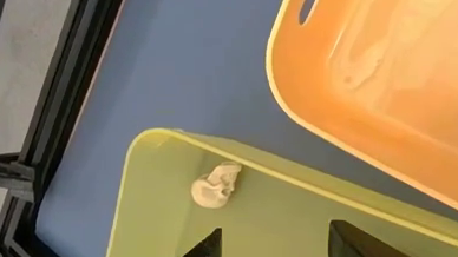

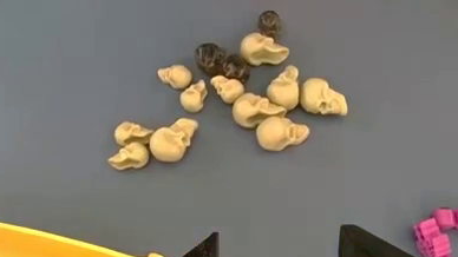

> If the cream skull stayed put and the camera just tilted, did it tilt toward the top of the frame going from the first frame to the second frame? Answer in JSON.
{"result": "no"}
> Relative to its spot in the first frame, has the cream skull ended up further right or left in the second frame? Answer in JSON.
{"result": "right"}
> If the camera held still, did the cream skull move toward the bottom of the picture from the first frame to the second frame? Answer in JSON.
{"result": "no"}
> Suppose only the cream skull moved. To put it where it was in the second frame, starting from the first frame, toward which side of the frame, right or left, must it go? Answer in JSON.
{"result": "right"}
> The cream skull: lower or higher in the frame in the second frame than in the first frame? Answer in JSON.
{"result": "higher"}
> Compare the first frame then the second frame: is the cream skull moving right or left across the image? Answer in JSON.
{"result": "right"}
